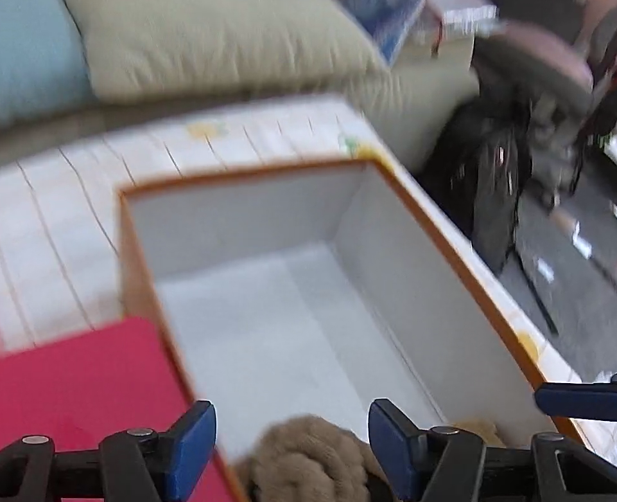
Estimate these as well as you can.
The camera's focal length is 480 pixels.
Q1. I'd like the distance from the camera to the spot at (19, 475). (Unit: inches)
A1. 2.9 inches

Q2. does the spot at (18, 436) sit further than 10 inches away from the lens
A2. No

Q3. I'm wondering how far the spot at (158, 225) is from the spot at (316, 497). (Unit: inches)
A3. 8.3 inches

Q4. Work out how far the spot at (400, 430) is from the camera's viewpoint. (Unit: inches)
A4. 4.4 inches

